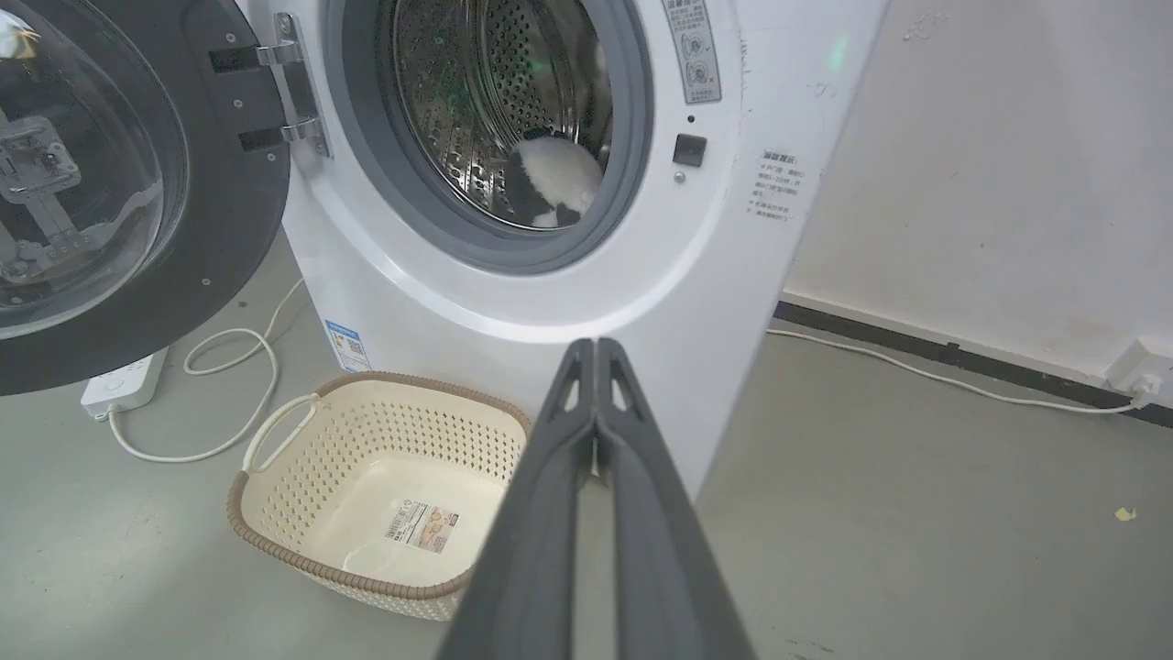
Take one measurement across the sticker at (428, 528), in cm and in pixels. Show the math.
True size: about 7.8 cm
Edge pixels: (395, 517), (449, 535)
Apparent size = sqrt((449 - 395)^2 + (535 - 517)^2) = 57 px
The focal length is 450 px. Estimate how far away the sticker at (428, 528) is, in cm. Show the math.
Depth = focal length * true size / apparent size = 450 * 7.8 / 57 = 61.6 cm
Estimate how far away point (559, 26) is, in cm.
66.9
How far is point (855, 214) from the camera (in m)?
0.786
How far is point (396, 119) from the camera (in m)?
0.506
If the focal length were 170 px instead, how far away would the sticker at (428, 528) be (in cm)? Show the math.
Depth = focal length * true size / apparent size = 170 * 7.8 / 57 = 23.3 cm
